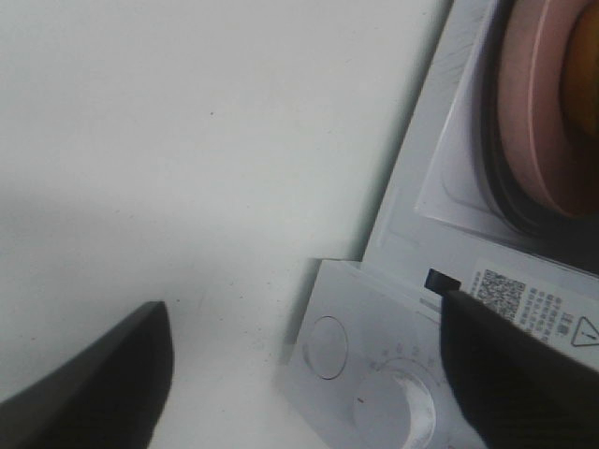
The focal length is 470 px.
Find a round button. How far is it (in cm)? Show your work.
Position in the image: (327, 345)
Opposite edges: (325, 316), (325, 379)
Apparent size = 379 − 316 = 63 px
Actual size ≈ 3.5 cm
Depth = focal length × actual size / apparent size = 470 × 3.5 / 63 = 26.1 cm
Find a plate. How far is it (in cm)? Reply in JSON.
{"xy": [529, 112], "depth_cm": 25.7}
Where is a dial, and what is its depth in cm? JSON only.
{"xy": [393, 404], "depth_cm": 21.9}
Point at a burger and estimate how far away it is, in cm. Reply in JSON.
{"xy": [586, 75], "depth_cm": 30.3}
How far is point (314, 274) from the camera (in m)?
0.31
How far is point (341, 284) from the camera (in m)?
0.28
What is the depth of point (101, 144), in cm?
21.5
